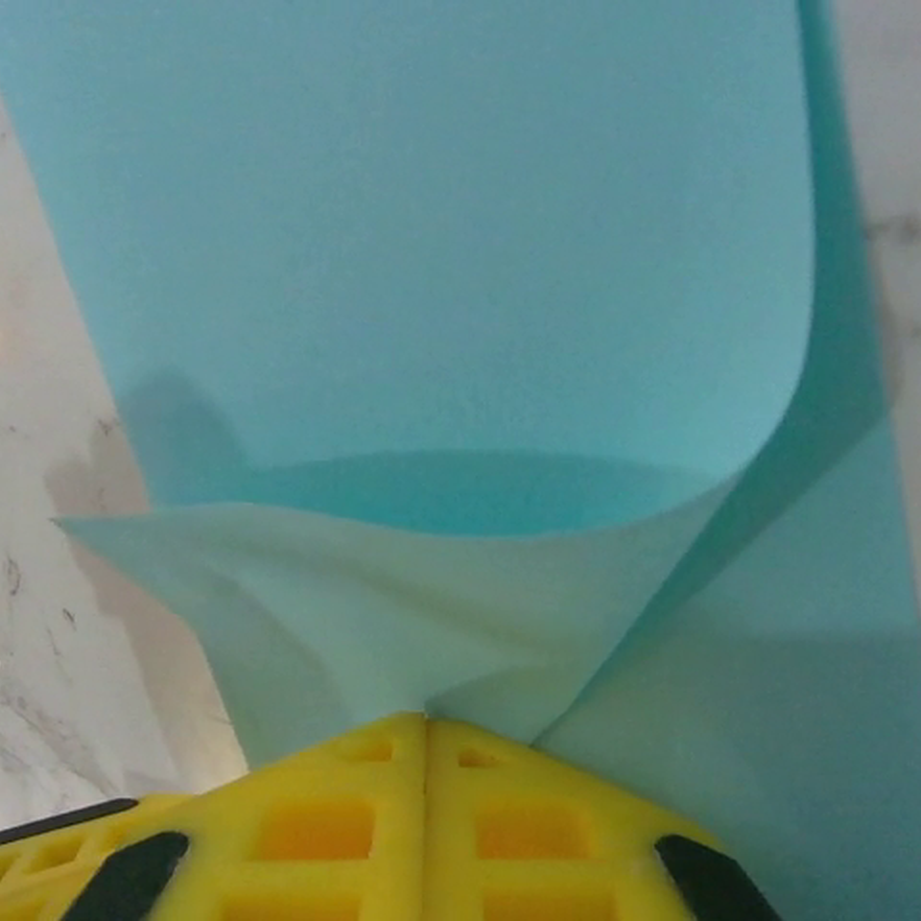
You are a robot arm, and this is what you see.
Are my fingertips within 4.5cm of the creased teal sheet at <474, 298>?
Nope.
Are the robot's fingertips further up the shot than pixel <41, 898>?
Yep.
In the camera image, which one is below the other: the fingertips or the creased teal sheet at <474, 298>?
The fingertips.
